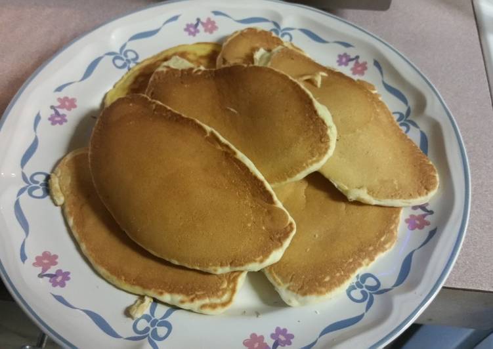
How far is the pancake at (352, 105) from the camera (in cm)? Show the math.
Edge pixels: (247, 28), (417, 205)
True size: about 13.8 cm
Apparent size = sqrt((417 - 247)^2 + (205 - 28)^2) = 245 px
Focal length: about 470 px
Depth = focal length * true size / apparent size = 470 * 13.8 / 245 = 26.5 cm
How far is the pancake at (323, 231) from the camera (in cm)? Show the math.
Edge pixels: (263, 271), (400, 209)
True size: about 7.9 cm
Apparent size = sqrt((400 - 263)^2 + (271 - 209)^2) = 150 px
Depth = focal length * true size / apparent size = 470 * 7.9 / 150 = 24.8 cm
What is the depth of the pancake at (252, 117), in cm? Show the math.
Edge pixels: (161, 65), (310, 173)
True size: about 10.1 cm
Apparent size = sqrt((310 - 161)^2 + (173 - 65)^2) = 184 px
Depth = focal length * true size / apparent size = 470 * 10.1 / 184 = 25.8 cm
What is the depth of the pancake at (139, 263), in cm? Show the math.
Edge pixels: (49, 175), (223, 310)
True size: about 11.2 cm
Apparent size = sqrt((223 - 49)^2 + (310 - 175)^2) = 220 px
Depth = focal length * true size / apparent size = 470 * 11.2 / 220 = 23.9 cm
